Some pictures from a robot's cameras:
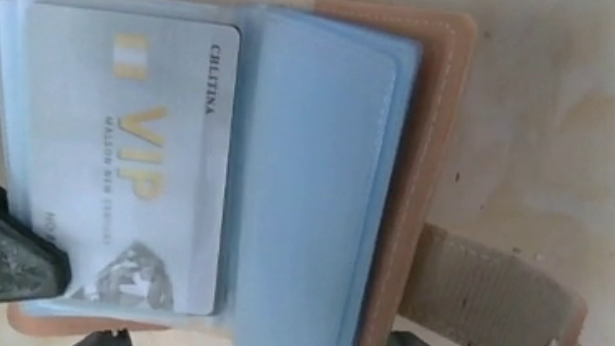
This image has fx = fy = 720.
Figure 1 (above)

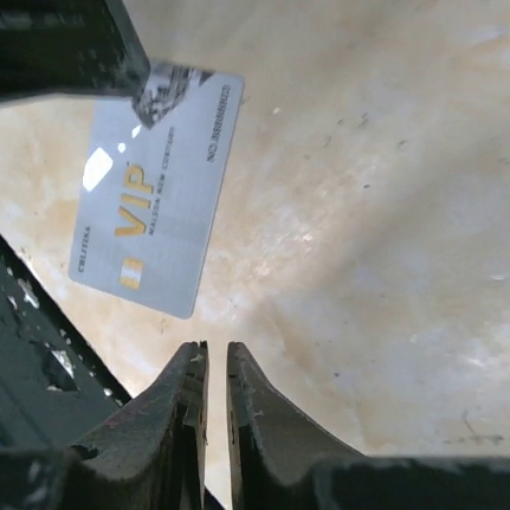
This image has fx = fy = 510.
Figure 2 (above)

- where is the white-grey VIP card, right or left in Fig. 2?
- left
